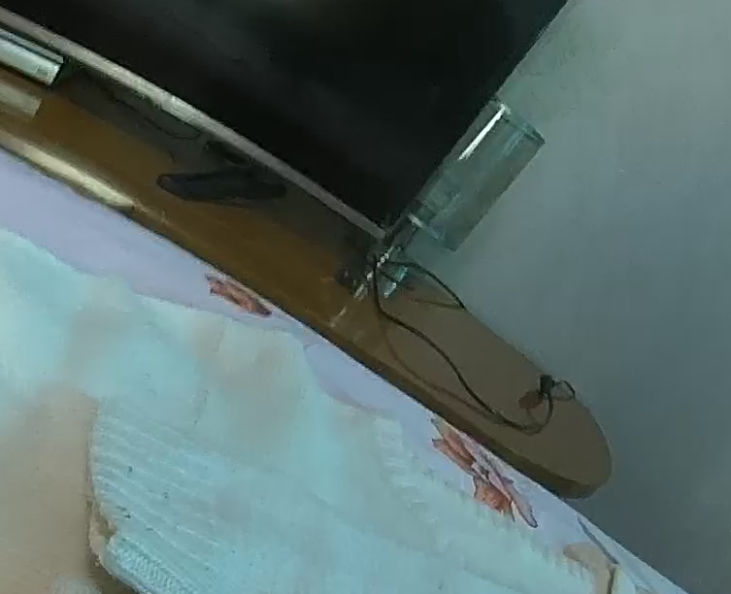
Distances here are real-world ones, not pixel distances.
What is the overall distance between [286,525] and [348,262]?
66.5 centimetres

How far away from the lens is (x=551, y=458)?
2.635 ft

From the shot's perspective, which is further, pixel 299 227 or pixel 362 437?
pixel 299 227

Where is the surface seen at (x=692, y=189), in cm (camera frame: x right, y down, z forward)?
(52.6, -19.4, 108.2)

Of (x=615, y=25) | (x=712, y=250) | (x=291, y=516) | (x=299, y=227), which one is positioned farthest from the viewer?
(x=712, y=250)

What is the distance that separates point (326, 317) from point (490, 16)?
1.205 ft

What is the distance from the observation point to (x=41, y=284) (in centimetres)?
22.0

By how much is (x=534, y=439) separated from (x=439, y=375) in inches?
6.14

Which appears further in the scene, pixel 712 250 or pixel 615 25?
pixel 712 250

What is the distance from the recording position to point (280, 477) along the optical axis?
0.221 meters

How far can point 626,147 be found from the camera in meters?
1.051

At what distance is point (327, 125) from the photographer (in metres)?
0.759

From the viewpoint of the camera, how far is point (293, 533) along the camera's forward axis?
20.3 centimetres

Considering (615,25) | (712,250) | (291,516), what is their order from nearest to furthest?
1. (291,516)
2. (615,25)
3. (712,250)

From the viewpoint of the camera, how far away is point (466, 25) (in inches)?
28.58

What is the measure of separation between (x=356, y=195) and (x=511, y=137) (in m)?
0.250

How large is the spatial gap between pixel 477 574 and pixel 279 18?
0.610 metres

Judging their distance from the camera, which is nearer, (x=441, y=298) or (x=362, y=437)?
(x=362, y=437)

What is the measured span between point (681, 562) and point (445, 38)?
3.751 ft

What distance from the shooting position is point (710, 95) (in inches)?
40.47

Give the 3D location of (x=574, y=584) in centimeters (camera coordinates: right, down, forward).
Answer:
(10.2, 12.7, 31.4)

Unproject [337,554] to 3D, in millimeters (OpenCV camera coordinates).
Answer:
(-7, 76, 209)

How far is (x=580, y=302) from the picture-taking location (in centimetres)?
113.3
